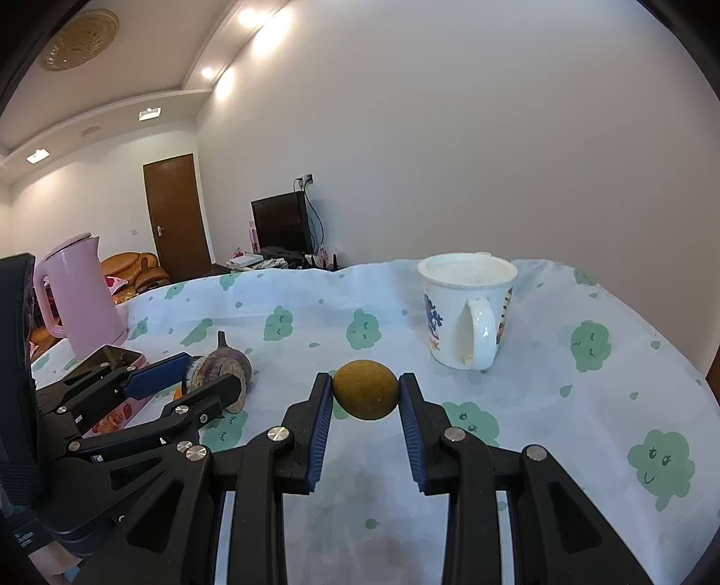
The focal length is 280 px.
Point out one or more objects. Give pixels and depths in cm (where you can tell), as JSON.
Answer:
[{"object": "yellow-brown round fruit", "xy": [366, 389], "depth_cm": 10.9}, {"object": "pink kettle", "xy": [78, 299]}]

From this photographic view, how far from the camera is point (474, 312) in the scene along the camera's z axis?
20.9 cm

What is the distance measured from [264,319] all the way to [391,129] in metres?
1.252

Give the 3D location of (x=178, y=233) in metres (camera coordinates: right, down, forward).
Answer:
(-2.886, -1.192, 3.483)

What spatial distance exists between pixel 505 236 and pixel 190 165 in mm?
4488

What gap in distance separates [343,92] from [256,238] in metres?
1.566

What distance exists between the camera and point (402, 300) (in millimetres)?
358

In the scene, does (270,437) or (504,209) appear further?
(504,209)

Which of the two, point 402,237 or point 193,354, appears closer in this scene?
point 193,354

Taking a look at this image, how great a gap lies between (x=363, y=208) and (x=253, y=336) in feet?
4.314

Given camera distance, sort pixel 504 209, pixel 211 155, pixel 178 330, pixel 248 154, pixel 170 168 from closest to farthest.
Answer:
pixel 178 330 < pixel 504 209 < pixel 248 154 < pixel 211 155 < pixel 170 168

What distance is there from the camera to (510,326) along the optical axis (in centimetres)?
29.2

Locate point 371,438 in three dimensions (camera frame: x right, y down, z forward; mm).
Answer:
(6, 98, 196)

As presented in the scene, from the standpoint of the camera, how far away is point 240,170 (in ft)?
7.819

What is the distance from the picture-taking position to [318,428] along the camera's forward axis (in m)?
0.086

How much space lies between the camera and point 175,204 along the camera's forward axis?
3.318m

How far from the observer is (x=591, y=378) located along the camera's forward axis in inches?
7.00

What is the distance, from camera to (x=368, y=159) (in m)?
1.347
